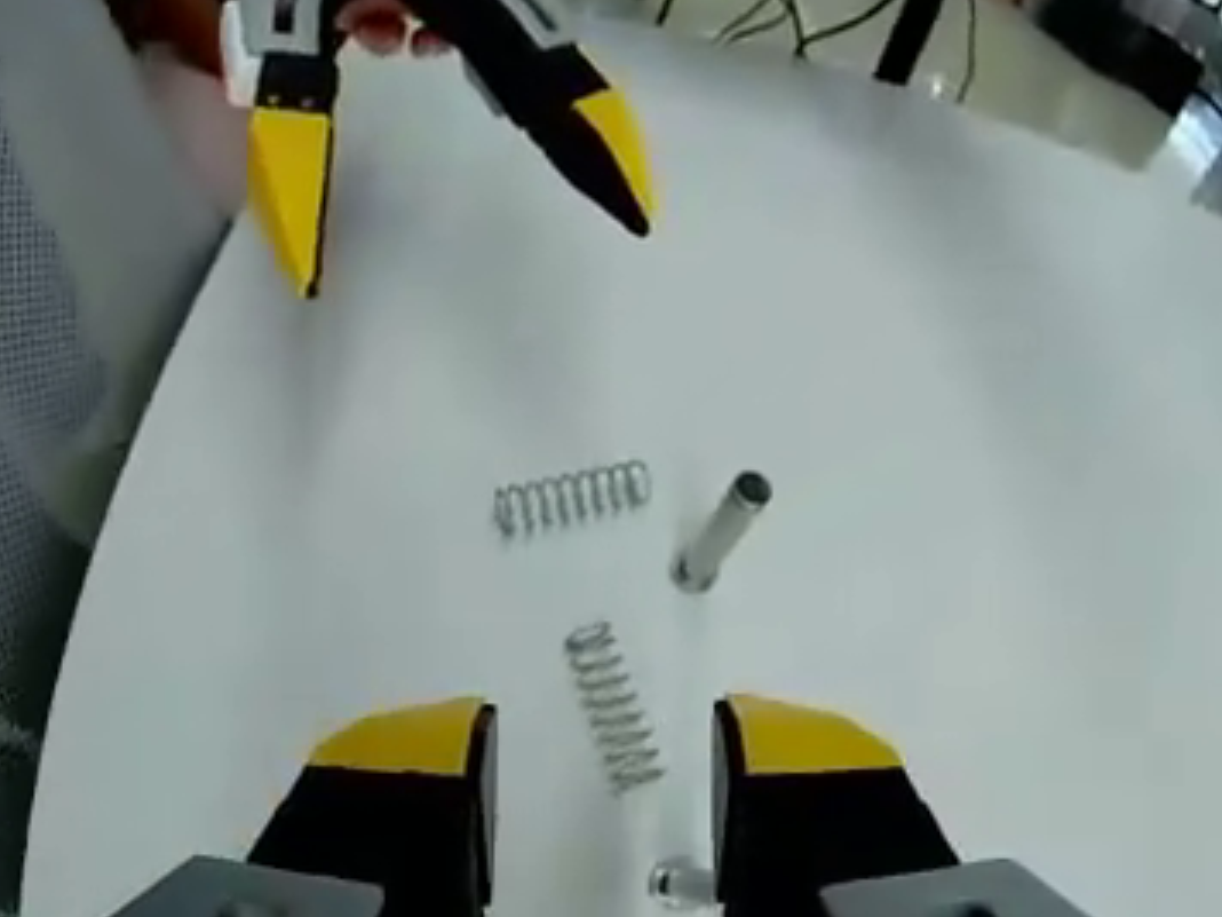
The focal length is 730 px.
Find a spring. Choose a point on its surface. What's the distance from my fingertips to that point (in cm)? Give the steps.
Where the fingertips would meet: at (603, 723), depth ≈ 12.5 cm
Spring: at (605, 489), depth ≈ 25.2 cm
Forward = object depth − fingertip depth = 25.2 − 12.5 = 12.7 cm
Right of the fingertips ≈ 0.4 cm
Down from the fingertips ≈ -2.8 cm
Distance = √(forward² + right² + down²) = √(12.7² + 0.4² + (-2.8)²) = 13.0 cm
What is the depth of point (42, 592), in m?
0.198
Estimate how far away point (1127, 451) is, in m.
0.317
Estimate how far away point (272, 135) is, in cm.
16.3
